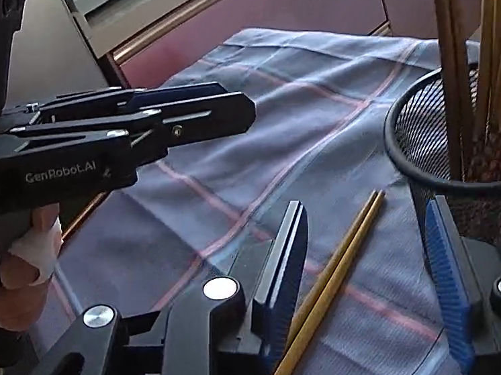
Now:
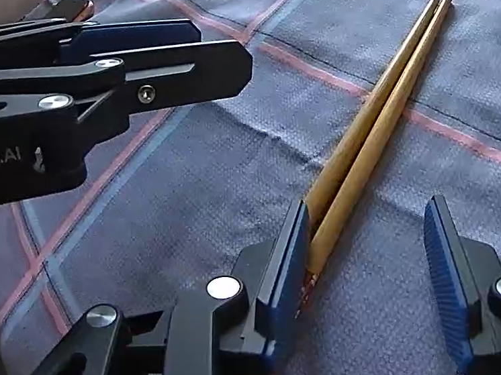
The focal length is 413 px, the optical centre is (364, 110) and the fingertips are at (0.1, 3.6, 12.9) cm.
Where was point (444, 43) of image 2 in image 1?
[374, 234]
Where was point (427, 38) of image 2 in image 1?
[363, 228]
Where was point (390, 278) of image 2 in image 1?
out of view
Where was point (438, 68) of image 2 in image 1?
[368, 255]
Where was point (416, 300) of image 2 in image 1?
out of view
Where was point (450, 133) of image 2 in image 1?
[370, 302]
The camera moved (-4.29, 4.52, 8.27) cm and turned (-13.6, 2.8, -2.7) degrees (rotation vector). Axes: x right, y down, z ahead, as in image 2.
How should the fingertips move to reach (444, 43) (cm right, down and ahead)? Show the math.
Match in image 1: (374, 234)
Lens distortion: small
With the camera's turn undone = (374, 234) rotated by (13.6, -2.8, 2.7) degrees = (350, 132)
Shift in x = 350 - 444 = -94 px
Pixels from centre = 350 - 364 = -14 px
Depth = (focal length * move right - pixels from centre * move ahead) / shift = (413 * (-4.29) - (-14) * 8.27) / (-94) = (-1771.77 - (-115.78)) / (-94) = -1655.99 / (-94) = 17.6 cm
Right of the camera = (x - centre x) * depth / focal length = (444 - 364) * 17.6 / 413 = 3.4 cm
Down from the camera = (y - centre y) * depth / focal length = (43 - 110) * 17.6 / 413 = -2.9 cm
Offset = (right, down, depth) - fingertips = (3.4, -2.9, 17.6) - (0.1, 3.6, 12.9) = (3.3, -6.5, 4.7) cm
Would the fingertips close on that exact spot? no
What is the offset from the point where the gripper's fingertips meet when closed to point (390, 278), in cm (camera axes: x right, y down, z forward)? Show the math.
Match in image 1: out of view, so can't triangulate
Depth by eye: about 11.7 cm
Right of the camera: about 0.8 cm
Down from the camera: about 5.1 cm
Offset = (right, down, depth) - fingertips = (0.8, 5.1, 11.7) - (0.1, 3.6, 12.9) = (0.7, 1.5, -1.2) cm
Would the fingertips close on that exact spot? maybe
